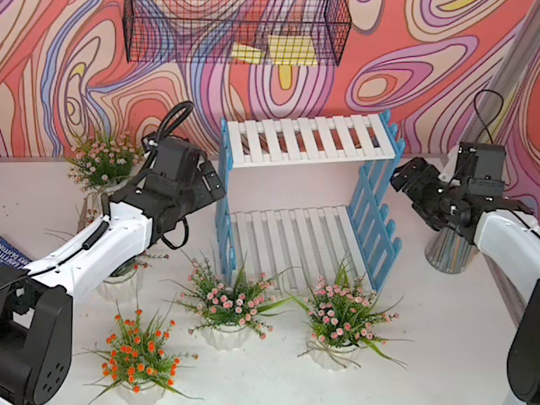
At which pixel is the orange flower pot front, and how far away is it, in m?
(134, 365), 0.752 m
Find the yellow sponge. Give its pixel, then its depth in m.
(281, 53), 0.850 m
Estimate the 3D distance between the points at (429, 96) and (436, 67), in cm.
6.9
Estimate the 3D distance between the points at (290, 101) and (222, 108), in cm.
15.3
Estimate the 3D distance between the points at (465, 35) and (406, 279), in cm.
50.3
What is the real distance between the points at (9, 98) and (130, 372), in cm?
69.1
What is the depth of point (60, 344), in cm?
51.4
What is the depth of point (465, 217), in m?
0.71
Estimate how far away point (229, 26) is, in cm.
102.6
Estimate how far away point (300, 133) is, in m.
0.89
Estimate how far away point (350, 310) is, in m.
0.81
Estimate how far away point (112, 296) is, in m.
0.96
